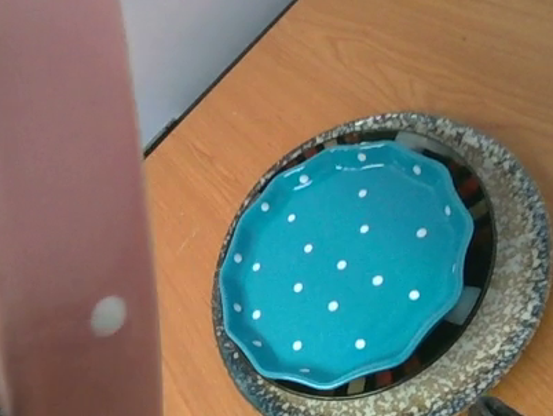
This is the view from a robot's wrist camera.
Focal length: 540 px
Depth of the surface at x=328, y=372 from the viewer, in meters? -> 0.362 meters
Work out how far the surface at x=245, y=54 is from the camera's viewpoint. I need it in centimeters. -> 67.8 centimeters
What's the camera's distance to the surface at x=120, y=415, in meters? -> 0.085 meters
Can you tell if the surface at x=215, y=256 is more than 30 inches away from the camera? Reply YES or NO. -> NO
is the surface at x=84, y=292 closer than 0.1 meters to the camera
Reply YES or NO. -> YES
